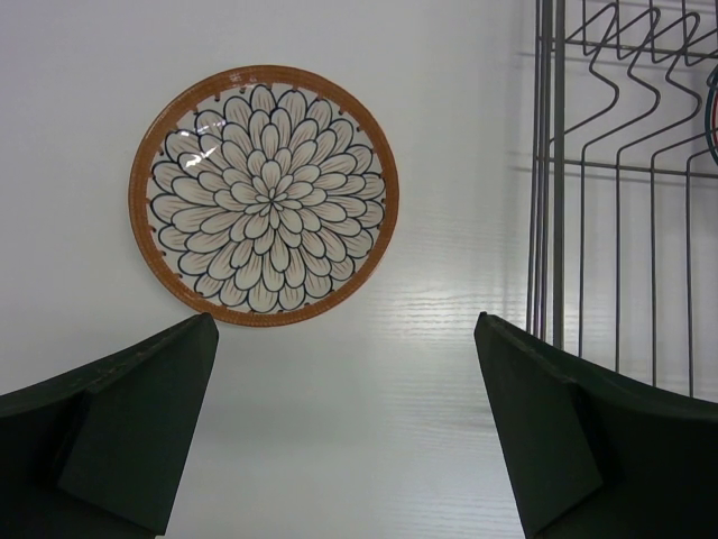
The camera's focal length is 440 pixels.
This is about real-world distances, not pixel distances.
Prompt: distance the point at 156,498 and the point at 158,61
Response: 14.7 inches.

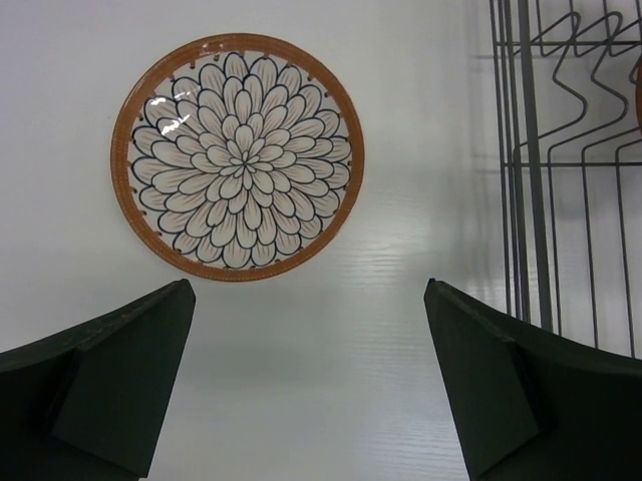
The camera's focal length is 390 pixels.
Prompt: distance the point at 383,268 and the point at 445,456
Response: 6.6 inches.

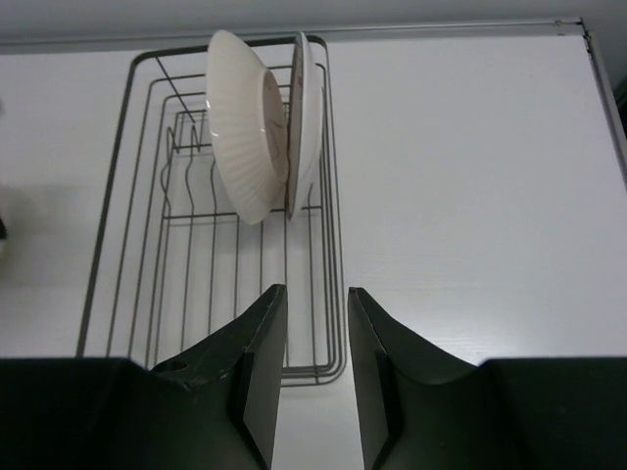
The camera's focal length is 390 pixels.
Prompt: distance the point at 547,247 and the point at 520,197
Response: 2.8 inches.

